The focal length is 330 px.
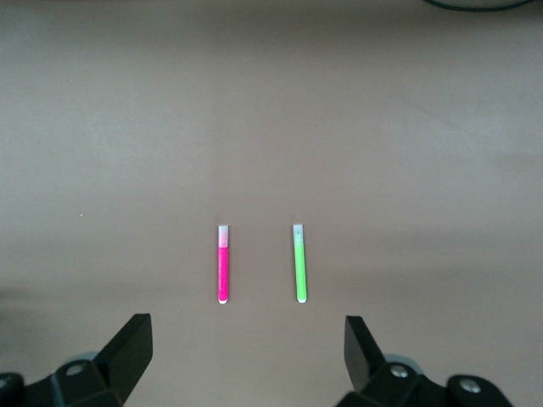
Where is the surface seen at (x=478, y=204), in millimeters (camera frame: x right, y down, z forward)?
(342, 0, 545)

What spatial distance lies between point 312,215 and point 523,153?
0.362 metres

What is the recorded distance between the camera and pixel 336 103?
0.534m

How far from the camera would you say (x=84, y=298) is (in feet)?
1.848

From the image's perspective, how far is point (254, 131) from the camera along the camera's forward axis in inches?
21.19

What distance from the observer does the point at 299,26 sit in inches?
20.66

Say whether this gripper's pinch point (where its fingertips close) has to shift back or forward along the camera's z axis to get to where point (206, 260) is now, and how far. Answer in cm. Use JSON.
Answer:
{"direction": "forward", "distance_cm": 39.2}

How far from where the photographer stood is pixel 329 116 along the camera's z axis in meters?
0.535

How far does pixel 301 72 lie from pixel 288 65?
0.025 m

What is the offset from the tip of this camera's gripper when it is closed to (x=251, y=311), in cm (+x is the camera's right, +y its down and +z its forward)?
(-2.7, 12.4, 39.9)

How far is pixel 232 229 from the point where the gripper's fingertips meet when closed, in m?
0.392

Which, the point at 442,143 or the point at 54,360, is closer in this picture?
the point at 442,143

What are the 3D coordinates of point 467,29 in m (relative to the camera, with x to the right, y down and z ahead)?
(0.313, -0.283, 0.523)

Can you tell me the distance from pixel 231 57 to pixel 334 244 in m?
0.351

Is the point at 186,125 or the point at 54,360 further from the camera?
the point at 54,360

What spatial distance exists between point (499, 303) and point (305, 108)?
1.540 feet

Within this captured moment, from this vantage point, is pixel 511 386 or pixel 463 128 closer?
pixel 463 128

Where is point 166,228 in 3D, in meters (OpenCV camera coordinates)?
(-0.180, 0.040, 0.552)

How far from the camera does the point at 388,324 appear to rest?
1.845 feet

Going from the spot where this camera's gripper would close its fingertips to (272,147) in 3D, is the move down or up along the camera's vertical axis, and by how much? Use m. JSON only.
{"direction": "up", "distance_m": 0.155}

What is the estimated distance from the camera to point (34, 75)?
53.4 centimetres

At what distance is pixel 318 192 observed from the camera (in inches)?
21.47

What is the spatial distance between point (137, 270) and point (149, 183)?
151mm

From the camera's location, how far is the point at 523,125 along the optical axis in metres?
0.534

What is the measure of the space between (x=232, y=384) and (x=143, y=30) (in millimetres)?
616
